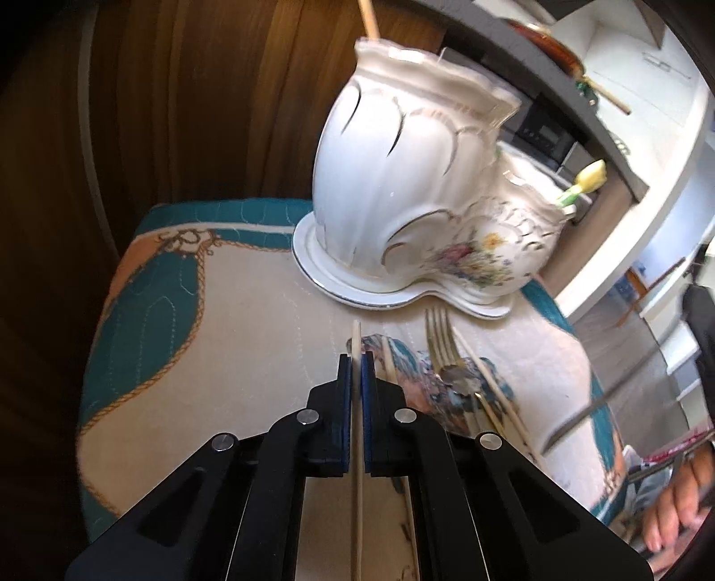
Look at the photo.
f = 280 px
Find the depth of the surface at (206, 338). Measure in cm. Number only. 13.5
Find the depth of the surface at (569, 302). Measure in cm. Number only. 95.9
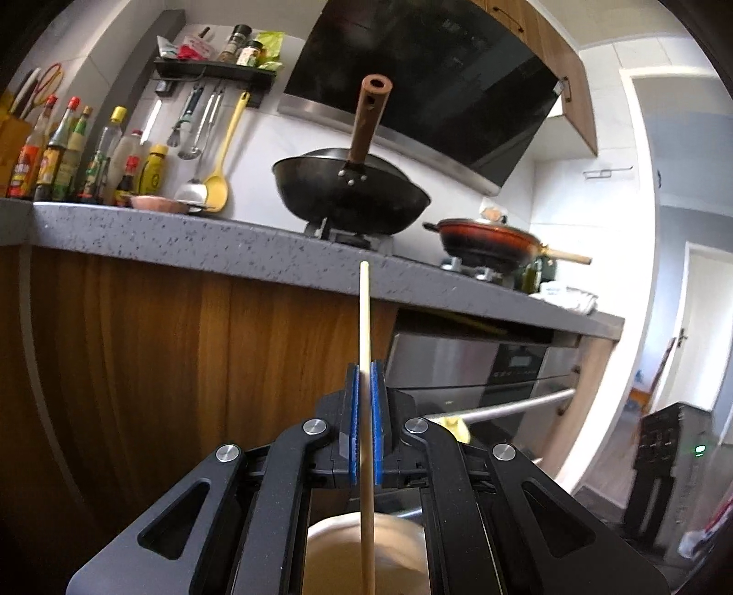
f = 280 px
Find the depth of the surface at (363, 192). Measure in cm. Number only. 46.5
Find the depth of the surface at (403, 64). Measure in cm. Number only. 61.4
